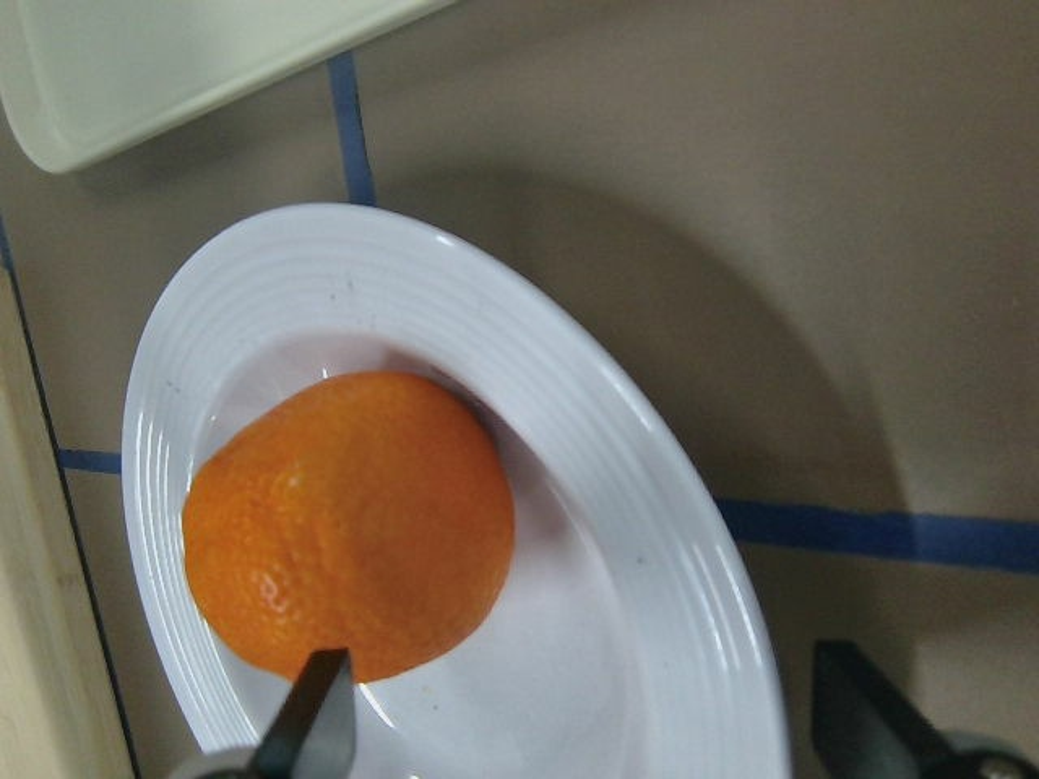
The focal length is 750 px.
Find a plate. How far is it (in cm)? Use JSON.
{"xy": [607, 625], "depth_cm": 18.0}
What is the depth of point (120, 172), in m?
0.271
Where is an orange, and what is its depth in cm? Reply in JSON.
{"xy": [348, 523], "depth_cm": 15.1}
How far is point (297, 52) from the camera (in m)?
0.203
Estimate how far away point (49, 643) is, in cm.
39.3
